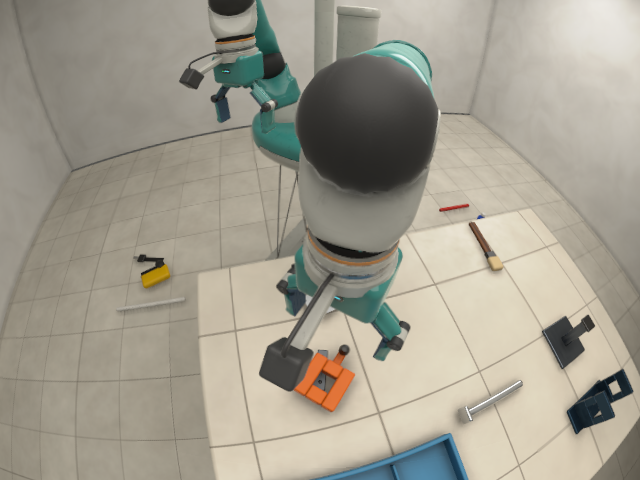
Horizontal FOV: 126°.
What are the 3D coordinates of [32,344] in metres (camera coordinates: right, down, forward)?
(-1.802, 0.655, 1.091)

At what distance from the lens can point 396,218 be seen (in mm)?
154

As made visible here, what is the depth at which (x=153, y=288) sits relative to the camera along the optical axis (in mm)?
1445

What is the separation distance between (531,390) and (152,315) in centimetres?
160.0

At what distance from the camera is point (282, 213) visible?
1855 mm

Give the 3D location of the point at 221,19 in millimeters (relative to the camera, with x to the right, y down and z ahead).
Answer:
(-142, -318, 318)

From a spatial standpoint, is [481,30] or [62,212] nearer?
[62,212]

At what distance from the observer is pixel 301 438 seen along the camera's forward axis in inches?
14.45

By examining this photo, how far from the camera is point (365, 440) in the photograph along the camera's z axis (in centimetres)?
36.4

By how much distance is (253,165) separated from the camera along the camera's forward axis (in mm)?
2229

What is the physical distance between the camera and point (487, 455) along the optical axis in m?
0.33

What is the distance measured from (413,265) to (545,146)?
2813 millimetres

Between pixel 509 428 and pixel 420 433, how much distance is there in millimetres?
171

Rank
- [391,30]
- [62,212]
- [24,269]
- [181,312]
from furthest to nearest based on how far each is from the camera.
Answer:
1. [391,30]
2. [62,212]
3. [24,269]
4. [181,312]

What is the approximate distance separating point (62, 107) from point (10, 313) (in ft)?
6.52

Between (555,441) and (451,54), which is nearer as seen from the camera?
(555,441)

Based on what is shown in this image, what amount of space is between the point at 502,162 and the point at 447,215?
1244mm

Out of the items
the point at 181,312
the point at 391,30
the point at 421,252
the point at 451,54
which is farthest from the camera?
the point at 451,54

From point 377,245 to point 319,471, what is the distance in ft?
1.24

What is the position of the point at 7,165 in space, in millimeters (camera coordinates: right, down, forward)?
(-2565, -612, 1321)

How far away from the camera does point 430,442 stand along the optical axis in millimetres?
334

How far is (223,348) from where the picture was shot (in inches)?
18.23

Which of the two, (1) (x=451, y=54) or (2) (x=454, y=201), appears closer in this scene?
(2) (x=454, y=201)
